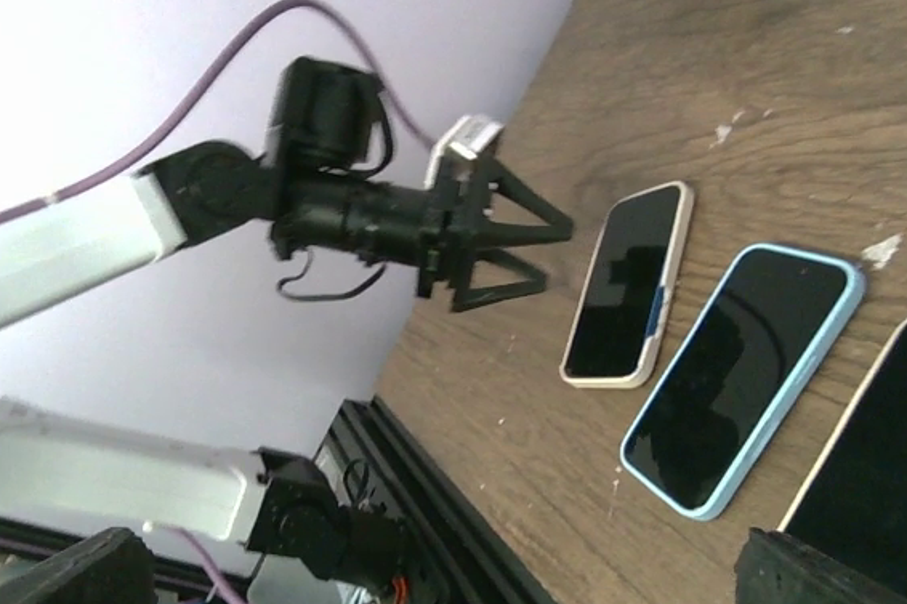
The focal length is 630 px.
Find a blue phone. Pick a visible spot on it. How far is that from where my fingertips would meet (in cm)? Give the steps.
Where the fingertips would meet: at (444, 568), depth ≈ 9.5 cm
Blue phone: at (781, 303), depth ≈ 32.8 cm
Ahead = object depth - fingertip depth = 32.8 - 9.5 = 23.3 cm
Right of the fingertips ≈ 18.1 cm
Down from the fingertips ≈ -5.5 cm
Distance = √(ahead² + right² + down²) = √(23.3² + 18.1² + (-5.5)²) = 30.0 cm
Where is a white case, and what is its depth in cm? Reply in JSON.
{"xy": [646, 366], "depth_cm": 39.8}
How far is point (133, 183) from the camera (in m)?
0.381
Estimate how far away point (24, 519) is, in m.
0.727
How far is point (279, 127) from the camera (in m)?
0.420
